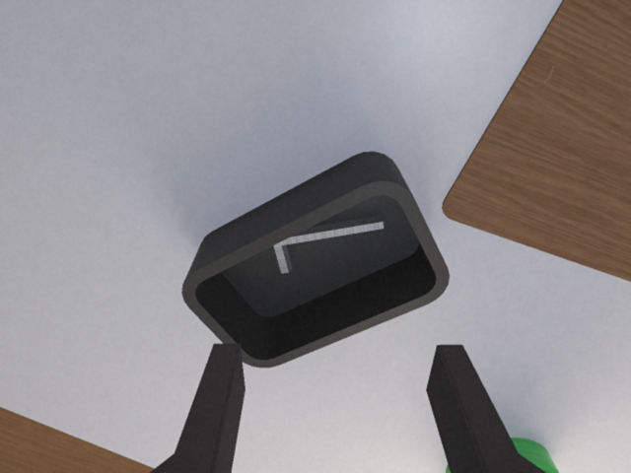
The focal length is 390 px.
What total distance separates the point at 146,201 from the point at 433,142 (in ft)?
0.495

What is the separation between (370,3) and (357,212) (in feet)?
0.315

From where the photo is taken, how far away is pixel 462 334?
26.2 cm

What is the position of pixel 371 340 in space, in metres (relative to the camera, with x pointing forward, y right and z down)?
(0.264, 0.037, 0.070)

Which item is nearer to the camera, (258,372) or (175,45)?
(175,45)

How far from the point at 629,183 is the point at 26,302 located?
1.152 ft

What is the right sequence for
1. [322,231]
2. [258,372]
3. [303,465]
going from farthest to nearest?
[303,465] → [258,372] → [322,231]

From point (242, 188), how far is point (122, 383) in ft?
0.597

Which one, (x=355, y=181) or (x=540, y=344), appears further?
(x=540, y=344)

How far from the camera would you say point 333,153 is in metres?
0.196

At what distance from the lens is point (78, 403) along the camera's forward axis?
29.3cm

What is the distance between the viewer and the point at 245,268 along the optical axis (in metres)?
0.228

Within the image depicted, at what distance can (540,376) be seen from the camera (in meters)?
0.285

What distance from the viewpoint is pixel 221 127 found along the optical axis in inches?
7.44

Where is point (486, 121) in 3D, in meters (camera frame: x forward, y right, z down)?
(0.189, 0.082, -0.055)

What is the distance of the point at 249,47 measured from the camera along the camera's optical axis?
171 mm

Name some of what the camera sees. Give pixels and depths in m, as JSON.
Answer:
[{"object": "tray", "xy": [322, 269], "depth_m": 0.229}, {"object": "hex key", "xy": [323, 234], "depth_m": 0.209}]

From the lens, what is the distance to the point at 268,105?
0.184 meters
